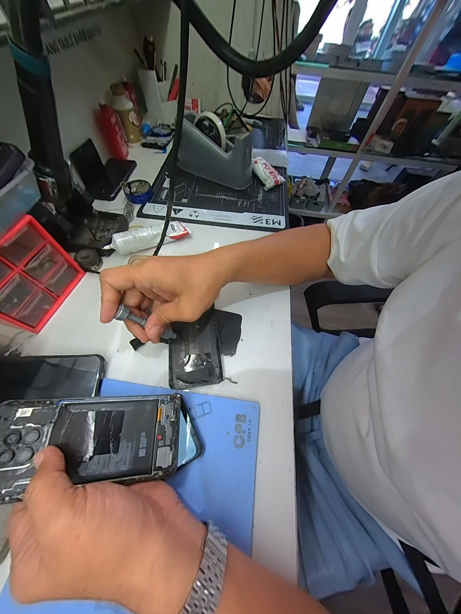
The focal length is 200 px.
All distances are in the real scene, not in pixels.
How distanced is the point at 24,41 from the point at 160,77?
654 mm

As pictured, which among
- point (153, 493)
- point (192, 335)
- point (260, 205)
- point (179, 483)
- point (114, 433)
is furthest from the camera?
point (260, 205)

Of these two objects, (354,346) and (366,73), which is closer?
(354,346)

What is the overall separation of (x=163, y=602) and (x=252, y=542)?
117 millimetres

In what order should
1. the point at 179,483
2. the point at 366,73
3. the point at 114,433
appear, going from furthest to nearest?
the point at 366,73 → the point at 179,483 → the point at 114,433

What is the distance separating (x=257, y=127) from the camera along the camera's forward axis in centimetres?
67.3

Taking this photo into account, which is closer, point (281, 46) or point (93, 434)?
point (93, 434)

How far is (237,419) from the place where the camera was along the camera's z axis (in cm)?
25.0

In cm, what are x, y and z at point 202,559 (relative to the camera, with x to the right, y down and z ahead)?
(-2.1, 18.7, 14.4)

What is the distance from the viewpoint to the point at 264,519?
0.698 feet

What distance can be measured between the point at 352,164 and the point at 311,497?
4.389ft

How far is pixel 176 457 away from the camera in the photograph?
198 mm

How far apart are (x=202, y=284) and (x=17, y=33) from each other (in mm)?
283

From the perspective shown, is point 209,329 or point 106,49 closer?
point 209,329

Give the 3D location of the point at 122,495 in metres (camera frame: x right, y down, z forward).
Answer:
(-0.077, 0.136, 0.140)

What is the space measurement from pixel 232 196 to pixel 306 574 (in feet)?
2.437

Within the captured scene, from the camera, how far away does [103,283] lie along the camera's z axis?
194mm

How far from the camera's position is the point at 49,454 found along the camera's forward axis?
0.513 feet

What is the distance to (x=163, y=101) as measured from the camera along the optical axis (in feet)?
2.114

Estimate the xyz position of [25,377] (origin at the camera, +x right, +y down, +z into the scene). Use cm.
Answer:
(-24.4, 8.4, 23.2)

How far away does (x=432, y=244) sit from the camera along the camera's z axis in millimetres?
197

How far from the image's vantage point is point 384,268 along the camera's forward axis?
0.834 feet

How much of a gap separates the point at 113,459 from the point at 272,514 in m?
0.180
